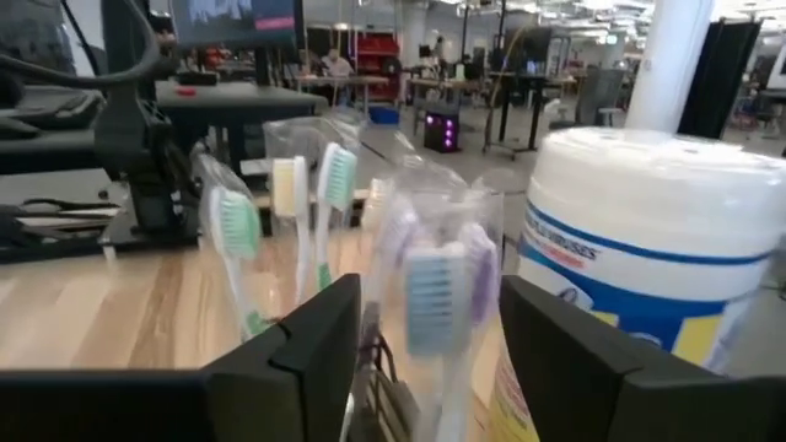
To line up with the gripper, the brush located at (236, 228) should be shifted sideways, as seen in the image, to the right.
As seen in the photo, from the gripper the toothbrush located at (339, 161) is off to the left.
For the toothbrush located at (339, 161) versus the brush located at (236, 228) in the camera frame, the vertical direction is up.
